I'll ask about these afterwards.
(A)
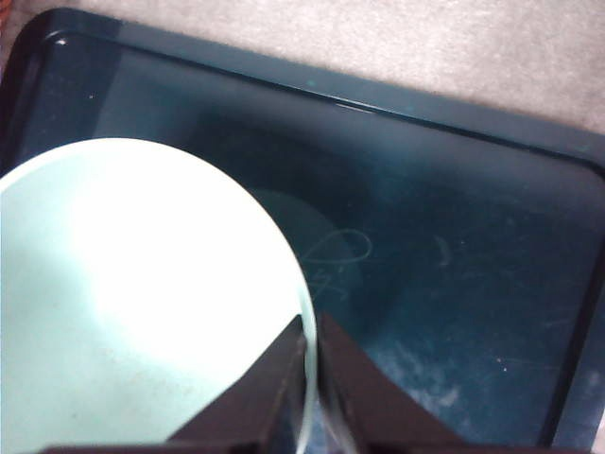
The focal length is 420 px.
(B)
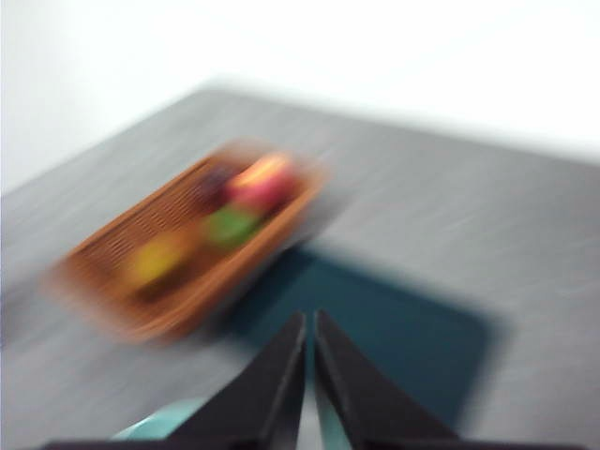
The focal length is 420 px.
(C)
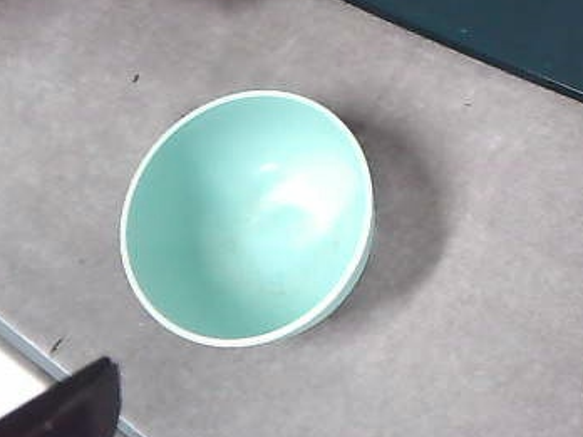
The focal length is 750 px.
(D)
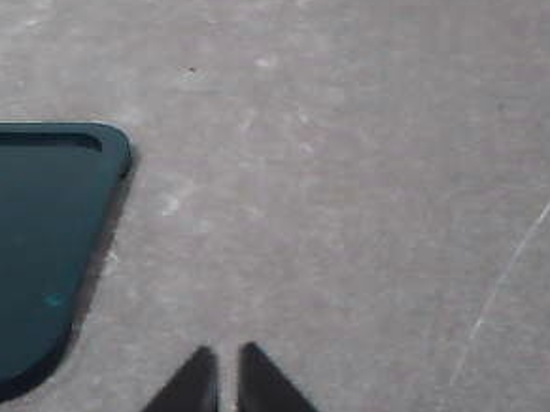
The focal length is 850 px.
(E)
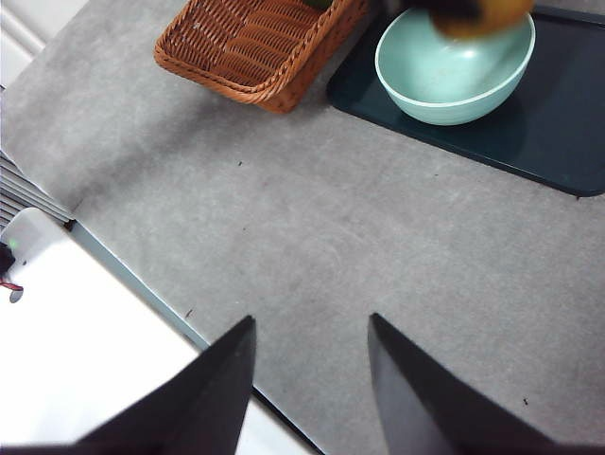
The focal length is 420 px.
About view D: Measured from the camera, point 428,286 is 0.31 m away.
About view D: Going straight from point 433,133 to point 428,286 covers 0.11 m.
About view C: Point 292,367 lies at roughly 0.37 m from the camera.
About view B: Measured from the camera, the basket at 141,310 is 0.49 m away.
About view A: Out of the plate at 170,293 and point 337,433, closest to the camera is point 337,433.
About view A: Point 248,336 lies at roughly 0.16 m from the camera.
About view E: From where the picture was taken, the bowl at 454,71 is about 0.39 m away.
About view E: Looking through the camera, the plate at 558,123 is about 0.34 m away.
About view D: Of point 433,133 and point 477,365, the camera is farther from point 433,133.
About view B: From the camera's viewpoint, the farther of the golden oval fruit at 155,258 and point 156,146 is point 156,146.
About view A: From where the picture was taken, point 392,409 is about 0.07 m away.
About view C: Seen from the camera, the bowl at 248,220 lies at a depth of 0.40 m.
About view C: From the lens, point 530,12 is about 0.38 m away.
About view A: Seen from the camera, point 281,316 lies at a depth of 0.14 m.
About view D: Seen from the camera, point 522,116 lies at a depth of 0.41 m.
